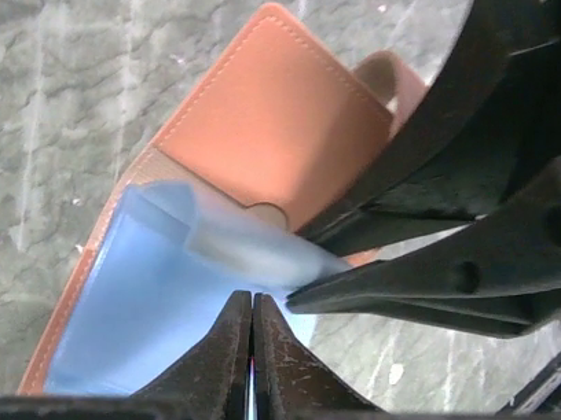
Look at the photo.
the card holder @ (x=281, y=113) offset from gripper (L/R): Right: 0.005 m
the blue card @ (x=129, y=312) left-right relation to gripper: Left
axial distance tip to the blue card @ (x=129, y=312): 0.012 m
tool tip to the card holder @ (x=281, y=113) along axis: 0.067 m
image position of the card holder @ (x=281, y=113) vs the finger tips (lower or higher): Higher
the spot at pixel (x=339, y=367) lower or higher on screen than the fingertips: Lower
